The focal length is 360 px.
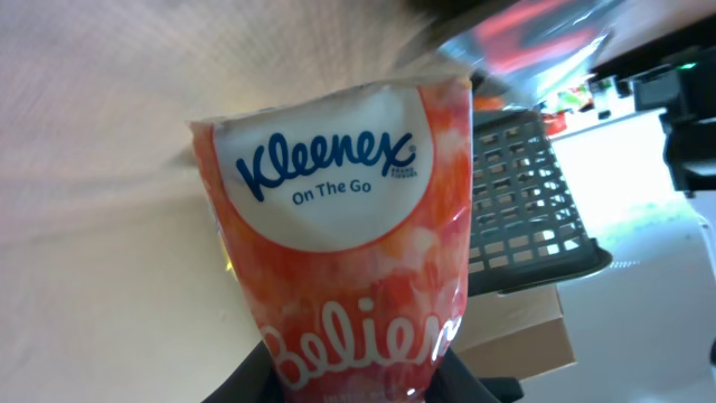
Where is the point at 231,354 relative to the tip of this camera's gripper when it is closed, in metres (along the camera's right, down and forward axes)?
(-0.271, 0.303, 0.699)

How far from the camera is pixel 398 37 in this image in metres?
0.133

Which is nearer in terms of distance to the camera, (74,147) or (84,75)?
(84,75)

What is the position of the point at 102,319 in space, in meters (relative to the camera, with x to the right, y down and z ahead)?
(-0.340, 0.161, 0.485)

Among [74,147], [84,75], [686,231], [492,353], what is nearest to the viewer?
[84,75]

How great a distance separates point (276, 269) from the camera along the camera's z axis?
6.6 cm

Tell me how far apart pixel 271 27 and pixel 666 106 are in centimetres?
49.8

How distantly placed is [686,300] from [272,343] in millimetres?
3461

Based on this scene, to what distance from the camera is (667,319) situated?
2.537m

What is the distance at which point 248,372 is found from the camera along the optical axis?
6.4 centimetres

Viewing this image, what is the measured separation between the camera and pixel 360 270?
0.214 ft

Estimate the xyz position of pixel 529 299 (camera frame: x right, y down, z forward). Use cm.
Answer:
(50.1, 28.3, 103.1)

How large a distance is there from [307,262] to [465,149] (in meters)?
0.037

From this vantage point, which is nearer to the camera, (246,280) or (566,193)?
(246,280)

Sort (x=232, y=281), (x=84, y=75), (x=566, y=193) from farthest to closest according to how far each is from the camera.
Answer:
(x=232, y=281) > (x=566, y=193) > (x=84, y=75)

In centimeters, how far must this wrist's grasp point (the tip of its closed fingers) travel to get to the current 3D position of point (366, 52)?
10.1

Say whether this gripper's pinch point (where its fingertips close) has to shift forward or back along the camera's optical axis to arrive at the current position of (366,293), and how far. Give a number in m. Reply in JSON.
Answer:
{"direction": "back", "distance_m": 0.030}

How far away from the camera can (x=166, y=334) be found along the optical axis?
603 mm

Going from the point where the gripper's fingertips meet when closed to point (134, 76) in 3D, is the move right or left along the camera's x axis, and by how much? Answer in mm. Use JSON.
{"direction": "left", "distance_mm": 60}

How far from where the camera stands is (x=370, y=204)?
0.213 ft

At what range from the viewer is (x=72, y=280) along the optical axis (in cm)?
45.7

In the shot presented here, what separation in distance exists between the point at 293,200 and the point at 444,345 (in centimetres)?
4.0

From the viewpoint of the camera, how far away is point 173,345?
0.615 meters

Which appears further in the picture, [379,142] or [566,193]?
[566,193]

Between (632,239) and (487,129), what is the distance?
2.813m

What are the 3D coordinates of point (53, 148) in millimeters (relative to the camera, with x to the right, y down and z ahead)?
(-118, -20, 141)

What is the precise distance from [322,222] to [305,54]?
7.9 cm
